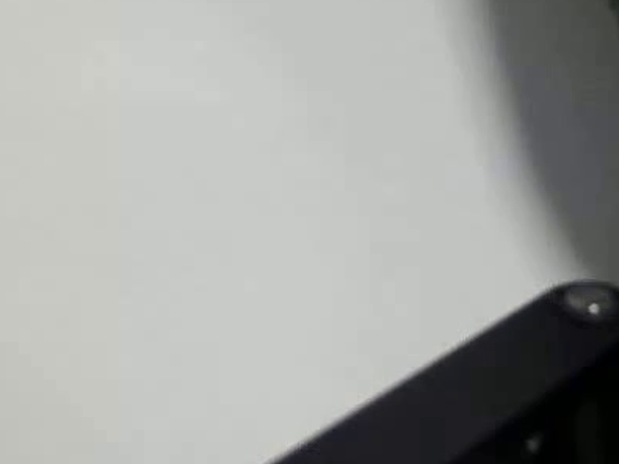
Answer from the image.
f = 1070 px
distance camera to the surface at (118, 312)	7.5 in
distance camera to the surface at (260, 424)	7.5 in
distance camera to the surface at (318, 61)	6.8 in
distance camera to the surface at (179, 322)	7.4 in
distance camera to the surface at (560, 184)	6.6 in
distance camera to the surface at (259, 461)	7.5 in
